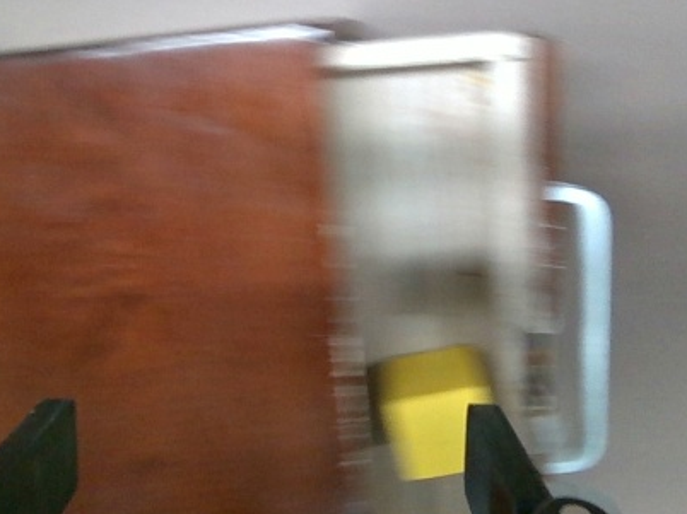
Is the handle neither right of the centre nor in the exact middle of the photo?
no
If the camera were pointing due south, would the yellow block seen at (429, 390) be east or west of the handle?
east
From the camera's view, if a tape measure were pulled out from the gripper to reach the yellow block seen at (429, 390), which way would it extend, left or right?
right
